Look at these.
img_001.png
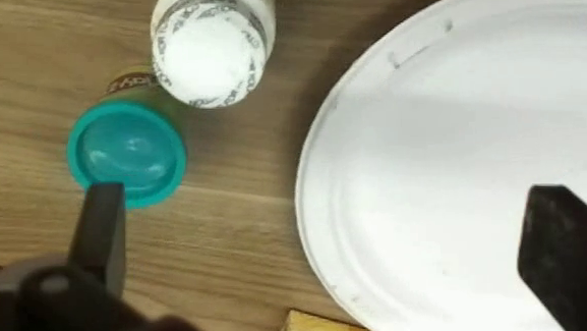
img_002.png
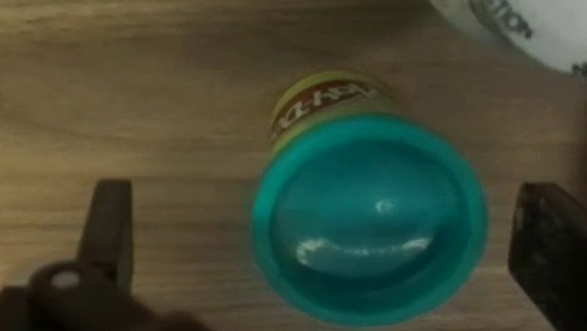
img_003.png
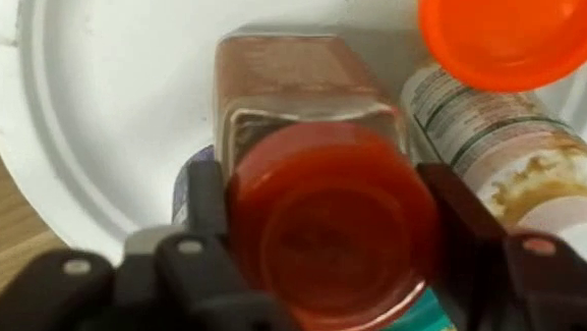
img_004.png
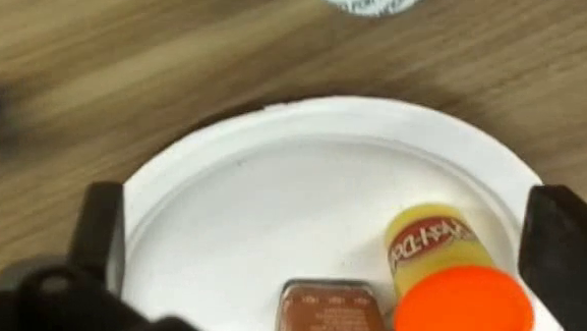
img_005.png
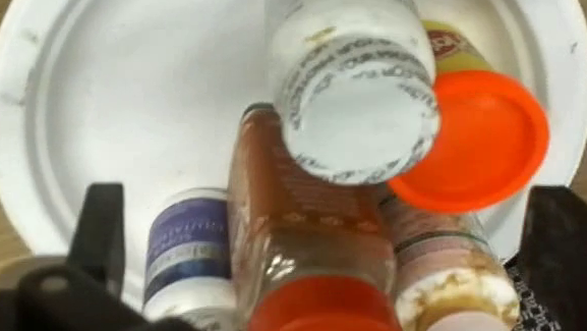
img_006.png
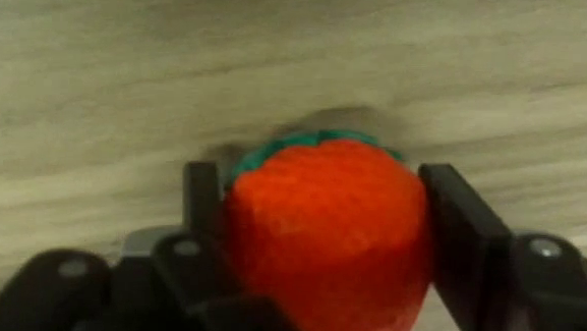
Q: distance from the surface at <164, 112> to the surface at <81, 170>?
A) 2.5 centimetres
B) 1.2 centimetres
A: A)
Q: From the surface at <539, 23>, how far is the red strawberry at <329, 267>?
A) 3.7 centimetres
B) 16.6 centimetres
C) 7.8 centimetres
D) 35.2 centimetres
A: C)
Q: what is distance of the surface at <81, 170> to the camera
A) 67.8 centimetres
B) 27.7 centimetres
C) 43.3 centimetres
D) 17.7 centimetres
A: D)
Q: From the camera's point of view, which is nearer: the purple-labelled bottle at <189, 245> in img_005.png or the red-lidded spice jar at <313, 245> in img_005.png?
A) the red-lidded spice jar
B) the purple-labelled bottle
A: A)
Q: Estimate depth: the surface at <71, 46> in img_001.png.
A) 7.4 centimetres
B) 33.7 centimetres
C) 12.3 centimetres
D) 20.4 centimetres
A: B)
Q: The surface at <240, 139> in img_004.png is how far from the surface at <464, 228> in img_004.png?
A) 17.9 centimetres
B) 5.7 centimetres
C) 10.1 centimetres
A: C)
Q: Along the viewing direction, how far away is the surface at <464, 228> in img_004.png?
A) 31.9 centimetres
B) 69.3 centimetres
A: A)
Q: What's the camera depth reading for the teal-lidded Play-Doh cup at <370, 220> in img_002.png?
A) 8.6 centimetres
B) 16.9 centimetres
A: B)
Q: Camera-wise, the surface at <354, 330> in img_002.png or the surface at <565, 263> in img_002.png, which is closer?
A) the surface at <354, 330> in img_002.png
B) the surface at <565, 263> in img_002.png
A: B)
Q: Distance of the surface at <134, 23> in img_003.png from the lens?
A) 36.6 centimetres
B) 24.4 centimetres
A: B)
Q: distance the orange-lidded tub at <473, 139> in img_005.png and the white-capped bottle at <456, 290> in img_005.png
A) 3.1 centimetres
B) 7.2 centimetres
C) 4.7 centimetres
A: C)
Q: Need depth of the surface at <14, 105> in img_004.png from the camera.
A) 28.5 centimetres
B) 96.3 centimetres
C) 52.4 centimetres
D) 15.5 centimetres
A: A)
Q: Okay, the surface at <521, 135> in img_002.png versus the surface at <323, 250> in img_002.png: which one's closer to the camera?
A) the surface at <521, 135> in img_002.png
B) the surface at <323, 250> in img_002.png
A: B)
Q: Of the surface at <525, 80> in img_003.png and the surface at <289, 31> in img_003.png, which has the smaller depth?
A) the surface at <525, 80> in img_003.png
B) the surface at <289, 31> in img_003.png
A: A)
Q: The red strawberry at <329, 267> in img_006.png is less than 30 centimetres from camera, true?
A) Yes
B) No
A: A)
